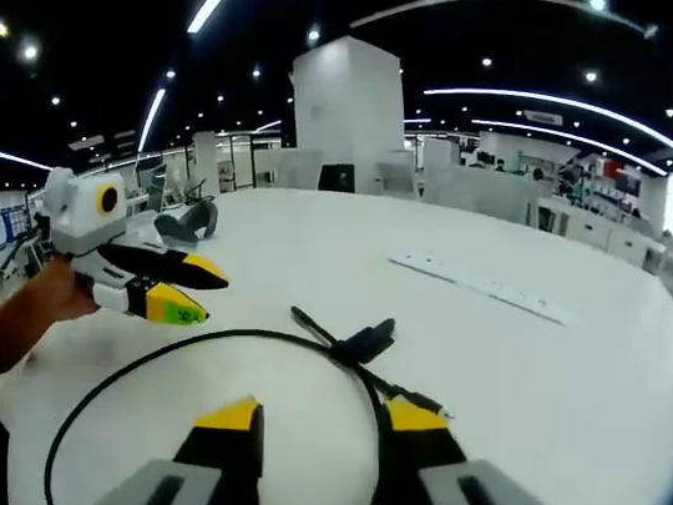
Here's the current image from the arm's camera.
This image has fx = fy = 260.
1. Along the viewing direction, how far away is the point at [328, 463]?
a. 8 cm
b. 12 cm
b. 12 cm
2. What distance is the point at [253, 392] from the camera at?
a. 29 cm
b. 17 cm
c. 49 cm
b. 17 cm
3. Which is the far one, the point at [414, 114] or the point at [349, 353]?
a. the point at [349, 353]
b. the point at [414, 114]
b. the point at [414, 114]
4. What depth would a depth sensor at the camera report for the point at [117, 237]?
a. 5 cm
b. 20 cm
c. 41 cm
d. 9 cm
b. 20 cm
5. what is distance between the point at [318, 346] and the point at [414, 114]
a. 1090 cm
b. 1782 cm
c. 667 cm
c. 667 cm
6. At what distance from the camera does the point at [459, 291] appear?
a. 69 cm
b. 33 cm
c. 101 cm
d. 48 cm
b. 33 cm
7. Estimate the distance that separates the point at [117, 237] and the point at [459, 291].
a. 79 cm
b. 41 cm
b. 41 cm
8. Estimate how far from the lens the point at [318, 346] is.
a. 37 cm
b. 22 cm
b. 22 cm
